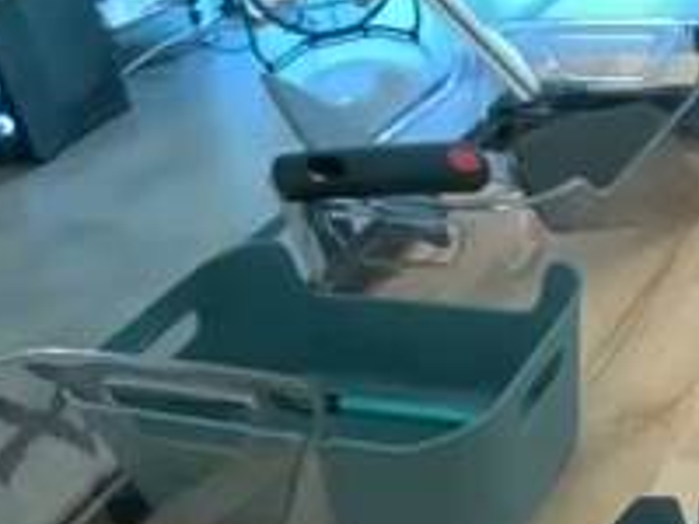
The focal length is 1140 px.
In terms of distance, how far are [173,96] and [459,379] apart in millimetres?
3738

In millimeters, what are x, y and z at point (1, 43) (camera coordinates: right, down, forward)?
(-1009, -646, 3746)

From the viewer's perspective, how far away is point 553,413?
0.466 metres

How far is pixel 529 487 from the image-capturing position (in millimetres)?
455

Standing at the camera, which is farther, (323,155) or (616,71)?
(616,71)

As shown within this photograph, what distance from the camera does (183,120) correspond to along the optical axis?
3929mm

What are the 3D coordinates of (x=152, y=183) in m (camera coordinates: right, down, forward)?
(-0.548, -0.221, 3.506)

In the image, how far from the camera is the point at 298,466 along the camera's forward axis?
42.5 cm

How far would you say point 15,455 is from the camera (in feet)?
1.750

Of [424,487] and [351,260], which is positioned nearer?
[424,487]

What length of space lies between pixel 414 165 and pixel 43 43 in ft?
11.483

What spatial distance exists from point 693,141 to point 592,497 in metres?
0.266

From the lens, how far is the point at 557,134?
647 mm

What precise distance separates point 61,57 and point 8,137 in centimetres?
30.4

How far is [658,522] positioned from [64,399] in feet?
1.415

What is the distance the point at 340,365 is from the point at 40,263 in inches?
105.97

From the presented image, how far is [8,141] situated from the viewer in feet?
12.733

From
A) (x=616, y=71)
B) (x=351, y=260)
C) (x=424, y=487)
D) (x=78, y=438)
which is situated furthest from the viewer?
(x=616, y=71)

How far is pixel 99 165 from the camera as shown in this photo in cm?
372.7

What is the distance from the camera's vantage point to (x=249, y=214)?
312.8cm

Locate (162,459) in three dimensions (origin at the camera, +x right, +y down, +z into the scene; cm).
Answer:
(-7.4, 8.1, 48.4)

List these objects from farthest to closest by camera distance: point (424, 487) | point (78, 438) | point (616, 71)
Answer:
1. point (616, 71)
2. point (78, 438)
3. point (424, 487)

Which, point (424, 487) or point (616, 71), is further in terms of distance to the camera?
point (616, 71)
